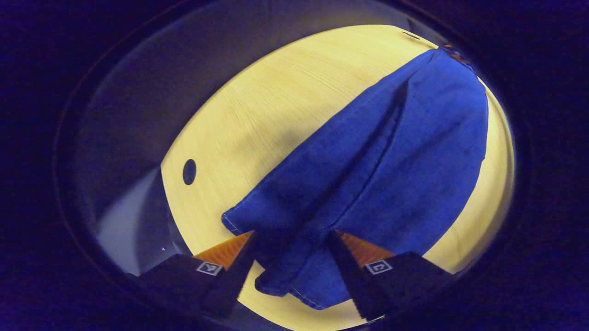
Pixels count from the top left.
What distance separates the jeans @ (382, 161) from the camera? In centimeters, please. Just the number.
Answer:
14.3
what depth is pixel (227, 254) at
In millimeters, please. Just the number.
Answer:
92
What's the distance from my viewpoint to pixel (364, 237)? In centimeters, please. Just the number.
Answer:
12.8
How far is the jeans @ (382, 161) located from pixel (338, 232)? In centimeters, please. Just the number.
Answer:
10.1
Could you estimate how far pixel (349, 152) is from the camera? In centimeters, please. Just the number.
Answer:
15.9
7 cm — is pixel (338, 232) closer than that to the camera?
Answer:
no
